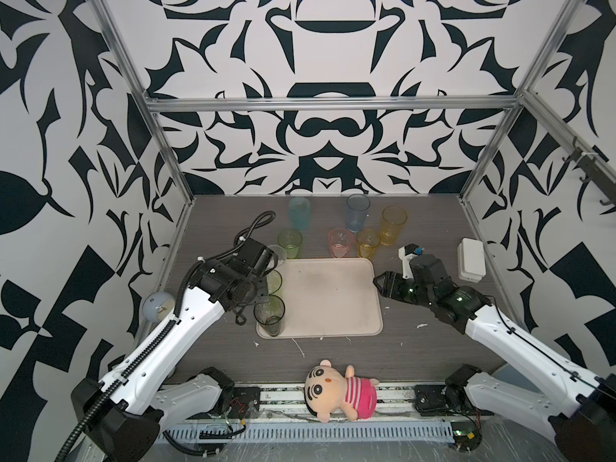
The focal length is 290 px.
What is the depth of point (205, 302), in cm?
47.2
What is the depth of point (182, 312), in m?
0.459
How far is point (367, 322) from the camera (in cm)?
89.2
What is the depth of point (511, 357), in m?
0.490
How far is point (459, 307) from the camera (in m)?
0.556
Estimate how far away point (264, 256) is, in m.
0.591
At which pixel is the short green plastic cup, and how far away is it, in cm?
(290, 240), 104.6 cm
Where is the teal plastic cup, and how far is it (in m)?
(299, 206), 1.101 m
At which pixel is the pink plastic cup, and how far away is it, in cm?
(340, 240), 98.7 cm
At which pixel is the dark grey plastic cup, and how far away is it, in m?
(270, 315), 0.875 m
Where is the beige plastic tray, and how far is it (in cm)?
(323, 298), 94.8 cm
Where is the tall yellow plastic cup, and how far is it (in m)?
(394, 217), 0.989 m
